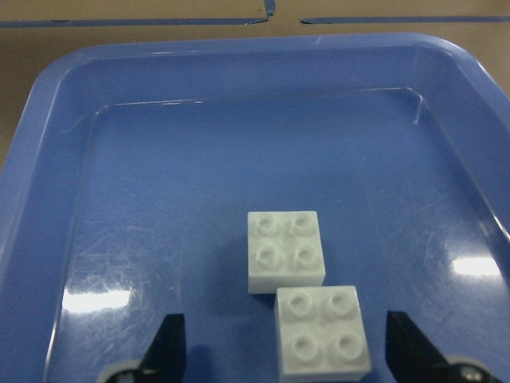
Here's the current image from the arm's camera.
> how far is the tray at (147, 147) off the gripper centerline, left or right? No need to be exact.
left 3 inches
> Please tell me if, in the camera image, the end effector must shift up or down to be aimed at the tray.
up
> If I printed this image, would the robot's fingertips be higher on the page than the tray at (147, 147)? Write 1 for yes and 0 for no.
0
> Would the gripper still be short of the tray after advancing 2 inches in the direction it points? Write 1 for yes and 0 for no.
1
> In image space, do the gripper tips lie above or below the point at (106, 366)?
above
